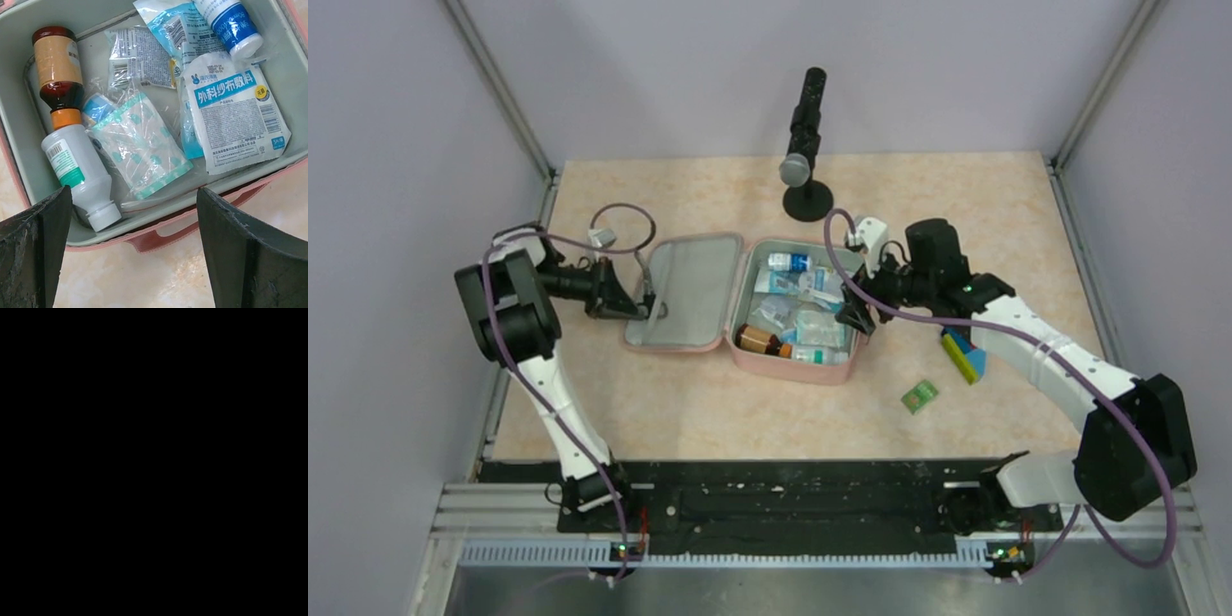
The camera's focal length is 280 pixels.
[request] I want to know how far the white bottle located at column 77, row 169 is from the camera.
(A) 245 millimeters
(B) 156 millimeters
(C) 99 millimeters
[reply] (A) 245 millimeters
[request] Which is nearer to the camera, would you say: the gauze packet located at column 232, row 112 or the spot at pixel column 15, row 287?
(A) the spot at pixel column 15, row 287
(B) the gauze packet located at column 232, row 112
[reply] (A) the spot at pixel column 15, row 287
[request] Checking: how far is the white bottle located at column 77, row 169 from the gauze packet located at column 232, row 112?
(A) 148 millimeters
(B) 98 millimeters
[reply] (A) 148 millimeters
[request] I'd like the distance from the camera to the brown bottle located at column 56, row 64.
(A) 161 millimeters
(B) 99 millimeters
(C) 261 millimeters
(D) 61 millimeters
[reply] (C) 261 millimeters
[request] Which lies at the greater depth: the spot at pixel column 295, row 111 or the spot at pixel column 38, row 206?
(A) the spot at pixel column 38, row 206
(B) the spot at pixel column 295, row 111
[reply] (B) the spot at pixel column 295, row 111
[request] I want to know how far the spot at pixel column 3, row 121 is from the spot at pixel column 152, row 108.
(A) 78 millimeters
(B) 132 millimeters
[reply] (B) 132 millimeters
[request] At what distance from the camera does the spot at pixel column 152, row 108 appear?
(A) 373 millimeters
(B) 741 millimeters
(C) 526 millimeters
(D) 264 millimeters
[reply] (D) 264 millimeters
